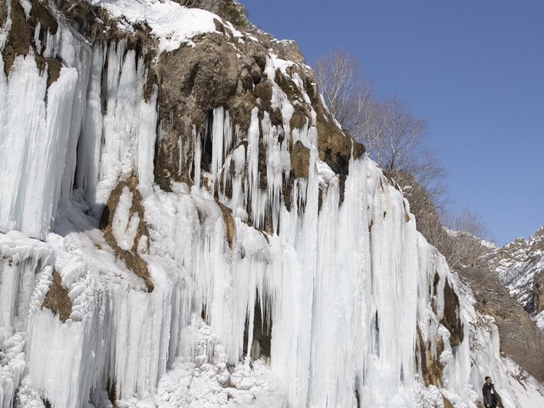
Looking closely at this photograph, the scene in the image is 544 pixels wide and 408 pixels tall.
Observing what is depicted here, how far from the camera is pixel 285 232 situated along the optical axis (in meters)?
14.7

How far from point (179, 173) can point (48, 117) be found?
13.2 ft

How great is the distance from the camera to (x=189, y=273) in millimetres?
12441

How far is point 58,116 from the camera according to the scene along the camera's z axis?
10.3 meters

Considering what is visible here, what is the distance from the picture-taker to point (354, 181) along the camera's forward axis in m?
16.6

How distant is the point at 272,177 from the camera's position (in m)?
14.9

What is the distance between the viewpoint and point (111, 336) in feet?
33.3

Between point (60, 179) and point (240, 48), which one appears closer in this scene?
point (60, 179)

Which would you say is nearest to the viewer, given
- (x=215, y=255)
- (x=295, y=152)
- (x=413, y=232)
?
(x=215, y=255)

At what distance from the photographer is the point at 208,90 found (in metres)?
14.4

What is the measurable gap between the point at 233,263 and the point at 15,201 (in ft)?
16.3

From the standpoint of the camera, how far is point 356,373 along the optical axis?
14.7 meters

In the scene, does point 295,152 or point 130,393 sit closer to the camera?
point 130,393

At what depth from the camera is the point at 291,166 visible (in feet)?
50.1

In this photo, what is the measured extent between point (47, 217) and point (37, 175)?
27.7 inches

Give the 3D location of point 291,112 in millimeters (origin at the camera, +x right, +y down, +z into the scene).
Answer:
(523, -2431, 15903)

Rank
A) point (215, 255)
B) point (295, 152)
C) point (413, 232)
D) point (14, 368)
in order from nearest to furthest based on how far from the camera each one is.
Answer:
point (14, 368) → point (215, 255) → point (295, 152) → point (413, 232)

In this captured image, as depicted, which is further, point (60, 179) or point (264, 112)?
point (264, 112)

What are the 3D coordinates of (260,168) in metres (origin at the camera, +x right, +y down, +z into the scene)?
(-0.27, -0.88, 14.90)

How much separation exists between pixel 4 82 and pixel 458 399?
52.1 feet

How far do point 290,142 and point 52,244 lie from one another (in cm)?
734

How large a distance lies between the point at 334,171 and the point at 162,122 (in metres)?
5.00

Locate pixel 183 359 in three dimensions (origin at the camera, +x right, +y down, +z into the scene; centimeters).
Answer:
(-171, 302, 1157)
